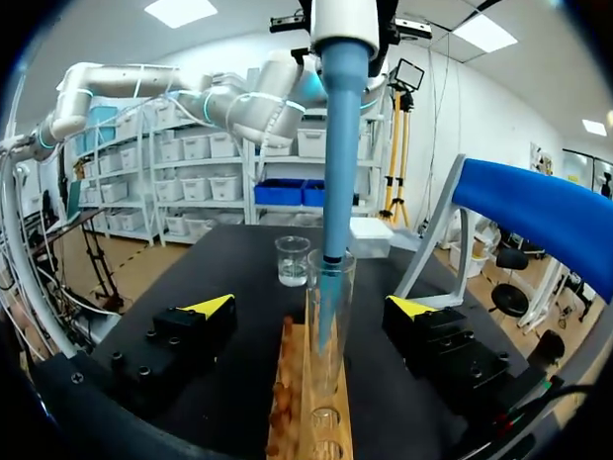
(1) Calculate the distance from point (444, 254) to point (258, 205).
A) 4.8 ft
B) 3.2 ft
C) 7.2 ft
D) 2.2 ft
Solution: C
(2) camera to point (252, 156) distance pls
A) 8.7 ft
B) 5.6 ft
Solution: B
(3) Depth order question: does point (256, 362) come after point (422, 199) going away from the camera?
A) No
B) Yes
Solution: A
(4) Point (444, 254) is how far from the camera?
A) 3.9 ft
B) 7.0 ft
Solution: B
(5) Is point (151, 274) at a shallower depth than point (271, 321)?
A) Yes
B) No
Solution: B
